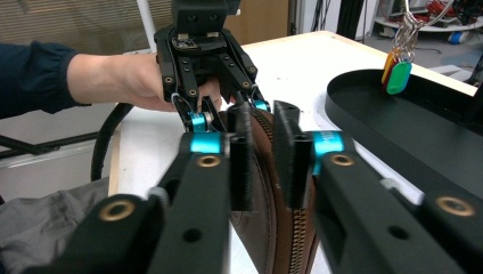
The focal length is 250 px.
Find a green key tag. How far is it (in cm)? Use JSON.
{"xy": [401, 70], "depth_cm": 34.0}
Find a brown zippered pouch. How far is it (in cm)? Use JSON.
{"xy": [273, 228], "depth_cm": 11.9}
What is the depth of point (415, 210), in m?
0.060
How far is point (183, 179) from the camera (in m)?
0.066
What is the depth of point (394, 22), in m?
2.522
